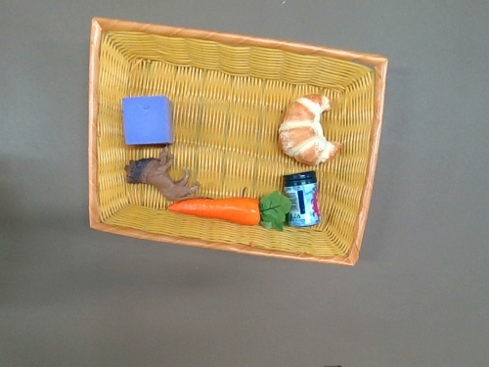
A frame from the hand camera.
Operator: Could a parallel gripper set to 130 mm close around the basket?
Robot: no
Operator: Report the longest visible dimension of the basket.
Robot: 389 mm
